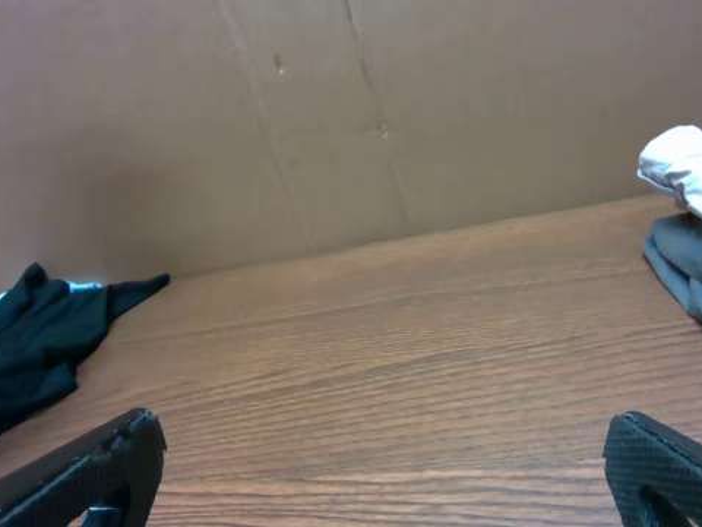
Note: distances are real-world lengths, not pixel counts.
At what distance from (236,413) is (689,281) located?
0.395 meters

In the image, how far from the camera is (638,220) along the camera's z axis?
1.657ft

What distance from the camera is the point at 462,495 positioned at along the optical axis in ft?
0.916

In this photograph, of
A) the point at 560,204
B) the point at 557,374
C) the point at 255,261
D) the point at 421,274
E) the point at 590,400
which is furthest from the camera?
the point at 255,261

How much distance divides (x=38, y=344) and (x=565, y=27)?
761 mm

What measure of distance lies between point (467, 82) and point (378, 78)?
0.106m

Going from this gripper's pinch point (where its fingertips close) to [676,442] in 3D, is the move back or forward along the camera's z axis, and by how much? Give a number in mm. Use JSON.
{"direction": "back", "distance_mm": 23}

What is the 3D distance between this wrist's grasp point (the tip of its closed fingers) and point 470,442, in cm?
24.5

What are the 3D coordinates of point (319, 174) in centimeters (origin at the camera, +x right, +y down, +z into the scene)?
(-4.1, -11.8, 63.7)

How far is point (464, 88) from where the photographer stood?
555 mm

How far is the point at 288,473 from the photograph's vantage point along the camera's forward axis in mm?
336

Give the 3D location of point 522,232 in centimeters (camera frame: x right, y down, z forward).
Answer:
(20.8, -3.8, 56.0)

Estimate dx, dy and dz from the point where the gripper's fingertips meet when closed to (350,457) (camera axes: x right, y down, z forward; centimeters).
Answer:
(-0.6, 10.1, 23.8)

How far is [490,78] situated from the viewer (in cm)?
54.4

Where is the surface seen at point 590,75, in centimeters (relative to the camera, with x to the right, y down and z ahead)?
(27.5, -21.6, 52.3)

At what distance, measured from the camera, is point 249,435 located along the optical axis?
0.385m

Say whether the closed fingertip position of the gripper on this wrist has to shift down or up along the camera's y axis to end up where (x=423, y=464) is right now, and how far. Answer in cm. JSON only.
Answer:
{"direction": "down", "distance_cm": 9.8}

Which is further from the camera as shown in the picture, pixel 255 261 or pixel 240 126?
pixel 255 261

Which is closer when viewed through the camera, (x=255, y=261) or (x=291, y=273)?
(x=291, y=273)

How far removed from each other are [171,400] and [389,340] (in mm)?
214

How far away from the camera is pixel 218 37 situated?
57.4 centimetres

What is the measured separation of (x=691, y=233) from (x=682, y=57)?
10.13 inches

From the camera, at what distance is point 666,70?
50.6 cm

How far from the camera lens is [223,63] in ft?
1.926

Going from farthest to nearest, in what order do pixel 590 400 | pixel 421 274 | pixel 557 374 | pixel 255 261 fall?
pixel 255 261 > pixel 421 274 > pixel 557 374 > pixel 590 400

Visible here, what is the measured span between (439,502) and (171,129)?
0.561 m

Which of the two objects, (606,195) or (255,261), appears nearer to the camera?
(606,195)
